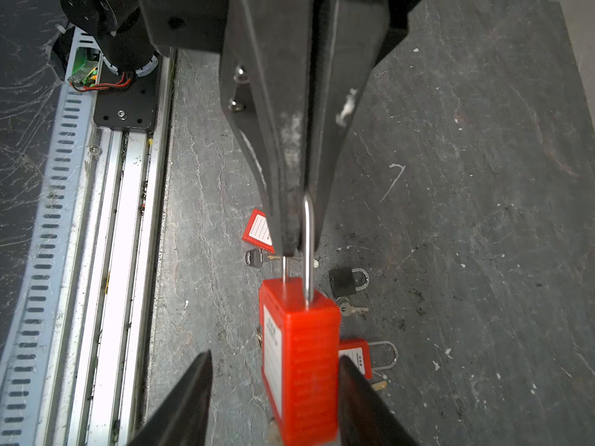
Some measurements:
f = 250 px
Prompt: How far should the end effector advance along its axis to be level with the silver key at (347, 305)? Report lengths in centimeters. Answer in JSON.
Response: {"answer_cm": 17.9}

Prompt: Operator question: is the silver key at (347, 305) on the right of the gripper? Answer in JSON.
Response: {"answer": true}

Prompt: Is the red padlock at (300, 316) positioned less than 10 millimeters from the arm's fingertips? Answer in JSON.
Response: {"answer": false}

